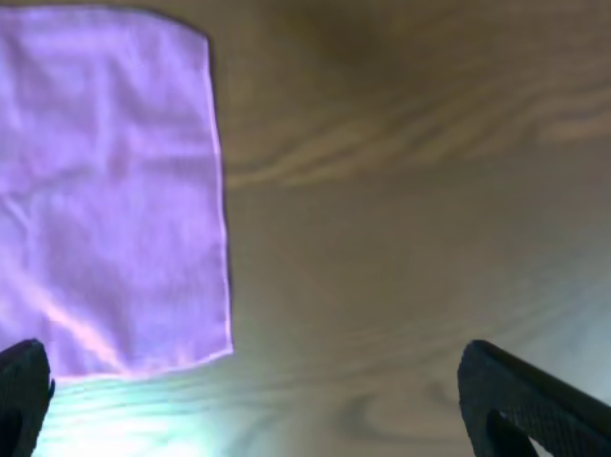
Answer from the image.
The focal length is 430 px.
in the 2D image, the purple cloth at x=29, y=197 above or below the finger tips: Above.
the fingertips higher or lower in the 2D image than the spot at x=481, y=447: Higher.
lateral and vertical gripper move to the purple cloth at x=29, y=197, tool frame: Left 17 centimeters, down 5 centimeters.
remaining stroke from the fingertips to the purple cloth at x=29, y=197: 23 centimeters.
